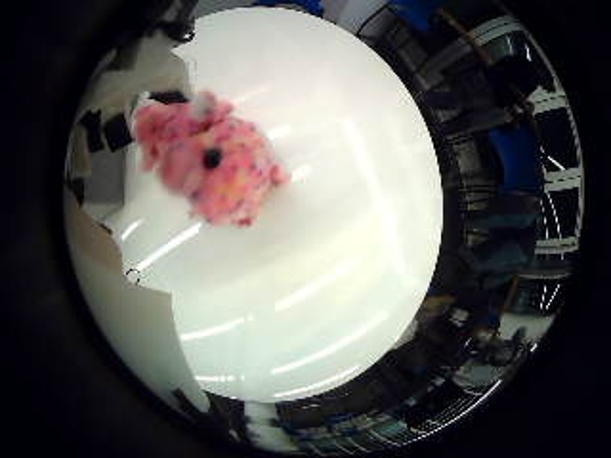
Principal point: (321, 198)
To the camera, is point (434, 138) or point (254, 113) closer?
point (254, 113)

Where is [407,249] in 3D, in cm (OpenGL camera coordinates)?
(14.3, -9.3, -21.4)

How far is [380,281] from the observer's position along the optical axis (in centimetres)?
19.5

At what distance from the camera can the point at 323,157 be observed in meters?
0.18

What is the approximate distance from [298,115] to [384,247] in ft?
0.74

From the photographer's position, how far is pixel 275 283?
151 millimetres

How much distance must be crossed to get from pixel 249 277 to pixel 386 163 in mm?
248

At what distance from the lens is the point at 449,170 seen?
1.46 meters

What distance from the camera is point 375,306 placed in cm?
18.9

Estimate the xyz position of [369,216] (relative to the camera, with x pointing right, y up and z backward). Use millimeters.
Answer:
(63, -30, -195)

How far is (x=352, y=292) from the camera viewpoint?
0.18 metres

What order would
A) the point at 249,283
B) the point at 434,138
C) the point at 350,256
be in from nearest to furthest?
the point at 249,283 → the point at 350,256 → the point at 434,138

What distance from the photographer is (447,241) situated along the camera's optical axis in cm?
128.1

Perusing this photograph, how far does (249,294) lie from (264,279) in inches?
1.21

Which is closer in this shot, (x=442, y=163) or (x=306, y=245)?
(x=306, y=245)

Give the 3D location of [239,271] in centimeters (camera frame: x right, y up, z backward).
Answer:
(-10.0, -9.1, -14.0)

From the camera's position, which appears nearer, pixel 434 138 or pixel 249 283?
pixel 249 283

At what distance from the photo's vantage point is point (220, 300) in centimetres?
12.7

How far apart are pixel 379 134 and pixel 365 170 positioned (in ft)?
0.23

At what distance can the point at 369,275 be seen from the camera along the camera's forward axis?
0.621 ft

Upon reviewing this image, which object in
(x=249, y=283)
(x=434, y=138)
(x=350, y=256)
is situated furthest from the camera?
(x=434, y=138)

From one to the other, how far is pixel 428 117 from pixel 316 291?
6.765ft

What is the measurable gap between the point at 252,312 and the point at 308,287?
0.08m
